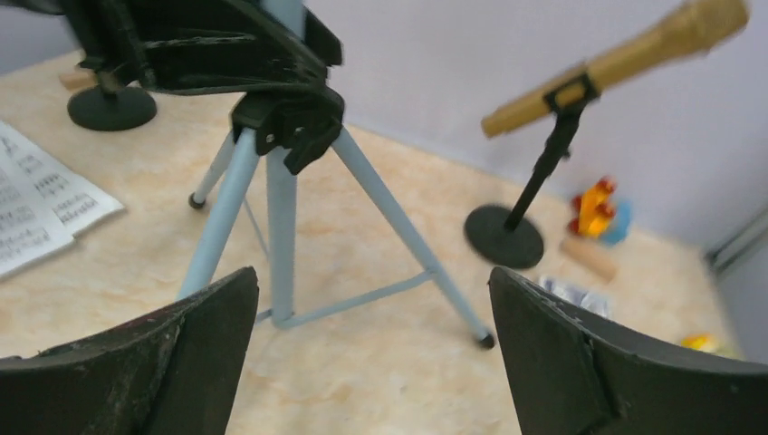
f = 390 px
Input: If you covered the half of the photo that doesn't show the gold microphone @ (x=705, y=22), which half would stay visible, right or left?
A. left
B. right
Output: B
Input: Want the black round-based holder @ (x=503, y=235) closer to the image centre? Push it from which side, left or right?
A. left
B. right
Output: B
